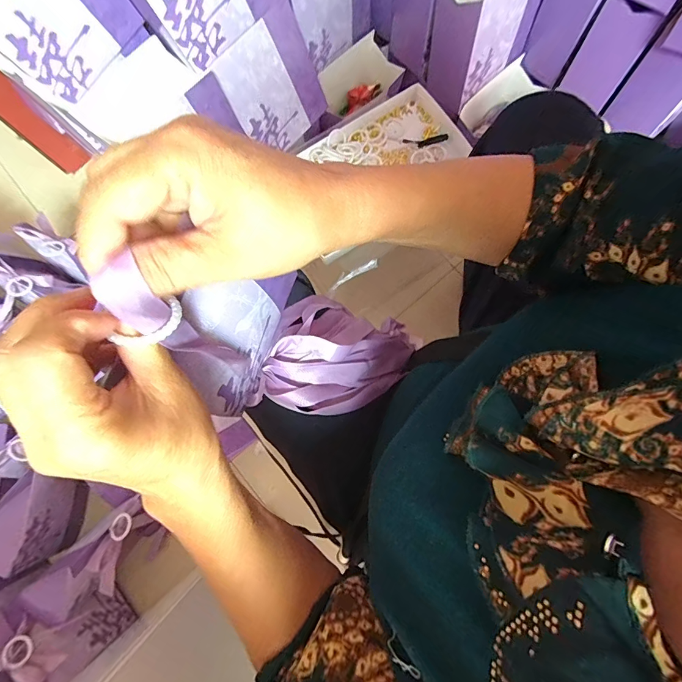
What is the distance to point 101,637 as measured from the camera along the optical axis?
602 millimetres

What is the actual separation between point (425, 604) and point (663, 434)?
0.425 ft

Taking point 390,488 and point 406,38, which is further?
point 406,38

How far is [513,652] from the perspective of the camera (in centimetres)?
13.3

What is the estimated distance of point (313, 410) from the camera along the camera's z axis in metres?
0.365

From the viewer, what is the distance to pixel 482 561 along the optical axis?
0.551 feet

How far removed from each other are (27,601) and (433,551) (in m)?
0.666

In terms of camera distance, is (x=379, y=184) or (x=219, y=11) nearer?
(x=379, y=184)

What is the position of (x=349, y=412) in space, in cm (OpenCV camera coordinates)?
(0.9, 7.1, 38.2)

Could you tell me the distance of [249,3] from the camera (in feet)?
1.387

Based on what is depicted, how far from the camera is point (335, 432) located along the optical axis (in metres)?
0.370

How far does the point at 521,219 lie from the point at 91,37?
0.479 m

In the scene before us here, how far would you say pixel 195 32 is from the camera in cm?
41.6

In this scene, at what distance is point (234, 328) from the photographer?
0.275m

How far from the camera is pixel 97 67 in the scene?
42.7 cm

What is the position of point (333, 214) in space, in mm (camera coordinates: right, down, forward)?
(-3, -57, 173)

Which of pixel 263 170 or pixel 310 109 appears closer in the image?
pixel 263 170

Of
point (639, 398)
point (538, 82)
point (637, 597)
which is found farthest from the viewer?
point (538, 82)

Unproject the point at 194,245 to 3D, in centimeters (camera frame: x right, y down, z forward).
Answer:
(-5.9, -3.9, 15.6)

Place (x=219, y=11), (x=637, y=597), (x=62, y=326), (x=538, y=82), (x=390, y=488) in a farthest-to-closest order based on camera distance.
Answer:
(x=538, y=82)
(x=219, y=11)
(x=390, y=488)
(x=62, y=326)
(x=637, y=597)

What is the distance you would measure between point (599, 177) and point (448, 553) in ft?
0.742

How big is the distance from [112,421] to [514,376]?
0.709ft

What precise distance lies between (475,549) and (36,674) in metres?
0.672
